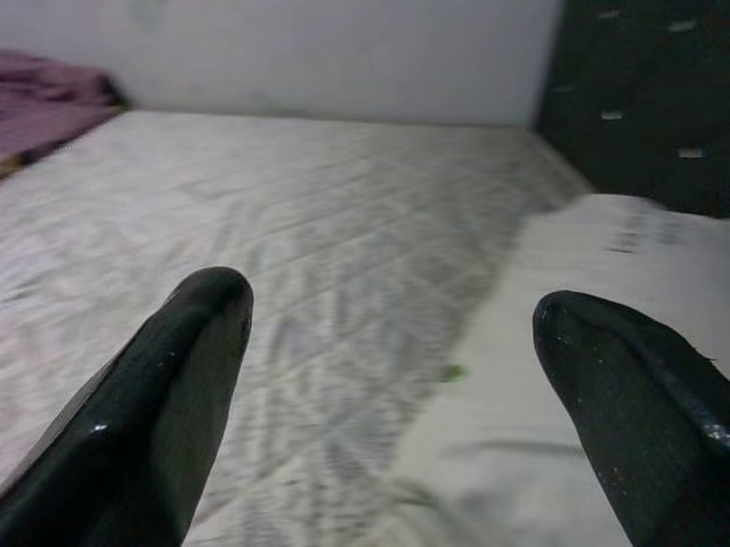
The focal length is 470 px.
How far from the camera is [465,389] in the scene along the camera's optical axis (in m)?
0.418

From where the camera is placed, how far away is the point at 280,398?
0.528 m

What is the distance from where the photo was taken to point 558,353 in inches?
3.64

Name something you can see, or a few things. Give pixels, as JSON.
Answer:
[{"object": "purple blanket", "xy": [46, 98]}]

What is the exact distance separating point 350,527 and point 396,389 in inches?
6.73

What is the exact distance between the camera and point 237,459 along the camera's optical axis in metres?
0.462

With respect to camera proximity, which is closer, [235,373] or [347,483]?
[235,373]

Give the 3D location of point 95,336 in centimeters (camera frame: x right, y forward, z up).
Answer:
(-35.3, 59.6, -8.2)

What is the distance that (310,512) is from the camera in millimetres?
423

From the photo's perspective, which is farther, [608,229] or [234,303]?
[608,229]

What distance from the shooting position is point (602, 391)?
0.256 feet

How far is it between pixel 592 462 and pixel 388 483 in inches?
16.01

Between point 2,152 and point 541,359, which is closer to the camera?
point 541,359

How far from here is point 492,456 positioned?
356 mm

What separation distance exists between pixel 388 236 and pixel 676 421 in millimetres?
791

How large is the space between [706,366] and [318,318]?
0.596m

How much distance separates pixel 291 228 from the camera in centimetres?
84.9

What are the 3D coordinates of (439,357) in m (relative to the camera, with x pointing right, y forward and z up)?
(0.092, 0.600, -0.109)
